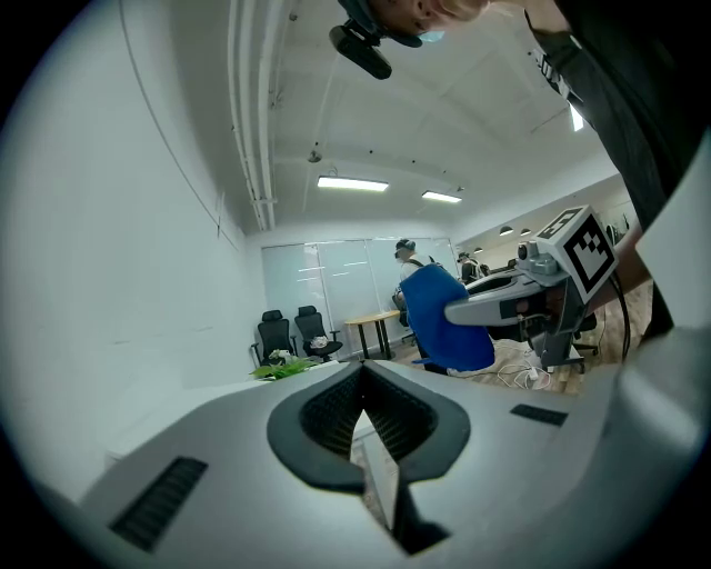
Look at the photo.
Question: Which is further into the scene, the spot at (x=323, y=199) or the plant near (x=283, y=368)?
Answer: the spot at (x=323, y=199)

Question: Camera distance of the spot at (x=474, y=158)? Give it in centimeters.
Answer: 306.2 cm

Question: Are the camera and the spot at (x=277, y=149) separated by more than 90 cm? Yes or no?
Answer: yes

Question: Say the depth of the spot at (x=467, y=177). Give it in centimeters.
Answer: 380.5 cm

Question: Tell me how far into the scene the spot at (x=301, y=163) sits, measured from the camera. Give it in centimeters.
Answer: 238.0 cm

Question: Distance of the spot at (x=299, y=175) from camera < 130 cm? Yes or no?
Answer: no

